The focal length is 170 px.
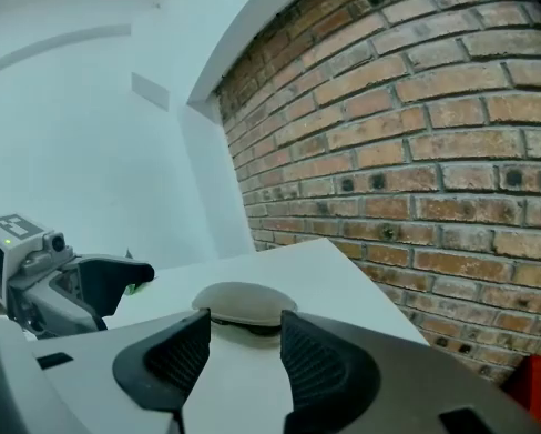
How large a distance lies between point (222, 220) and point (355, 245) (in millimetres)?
559

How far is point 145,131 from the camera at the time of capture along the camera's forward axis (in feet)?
2.021

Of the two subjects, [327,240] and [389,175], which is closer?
[389,175]

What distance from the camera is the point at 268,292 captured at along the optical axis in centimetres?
22.0

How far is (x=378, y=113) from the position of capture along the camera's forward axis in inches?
12.32

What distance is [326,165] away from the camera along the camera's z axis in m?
0.447

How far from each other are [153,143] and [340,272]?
0.883m

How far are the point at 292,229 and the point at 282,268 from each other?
0.245 meters

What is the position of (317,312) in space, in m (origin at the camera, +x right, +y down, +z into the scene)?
(0.075, 0.141, 0.230)

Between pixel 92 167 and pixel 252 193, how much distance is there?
742mm

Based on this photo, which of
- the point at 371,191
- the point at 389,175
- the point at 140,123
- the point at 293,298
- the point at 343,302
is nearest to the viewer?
the point at 343,302

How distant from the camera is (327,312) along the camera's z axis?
0.227 meters

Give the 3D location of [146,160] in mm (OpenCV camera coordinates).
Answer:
(-556, -272, 625)

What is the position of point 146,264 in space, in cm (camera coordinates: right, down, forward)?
(-16.1, 6.2, 17.8)

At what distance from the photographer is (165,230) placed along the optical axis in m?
0.677

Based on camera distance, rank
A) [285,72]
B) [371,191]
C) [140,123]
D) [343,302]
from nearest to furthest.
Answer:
1. [343,302]
2. [371,191]
3. [285,72]
4. [140,123]

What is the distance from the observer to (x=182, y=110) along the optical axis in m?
0.632

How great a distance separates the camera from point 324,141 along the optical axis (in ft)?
1.407

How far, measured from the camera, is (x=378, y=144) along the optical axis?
0.337 metres

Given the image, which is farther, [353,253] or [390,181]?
[353,253]

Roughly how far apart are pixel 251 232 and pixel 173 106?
0.732 m

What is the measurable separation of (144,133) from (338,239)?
91.6 cm

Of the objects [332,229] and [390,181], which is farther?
[332,229]
